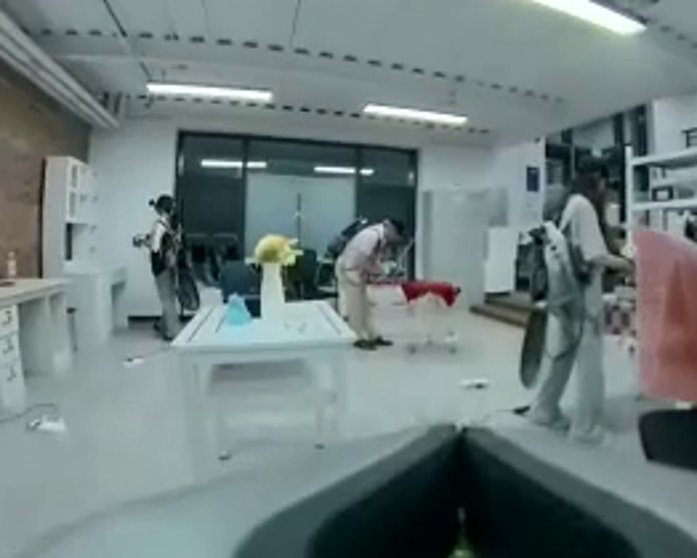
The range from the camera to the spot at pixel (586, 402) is 1.821 m.
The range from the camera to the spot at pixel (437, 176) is 5.097 m.
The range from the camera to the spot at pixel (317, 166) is 5.013 m.
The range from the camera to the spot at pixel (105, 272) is 4.101 m.
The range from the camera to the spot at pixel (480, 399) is 2.615 m.
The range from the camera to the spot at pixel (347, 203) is 5.121 m.
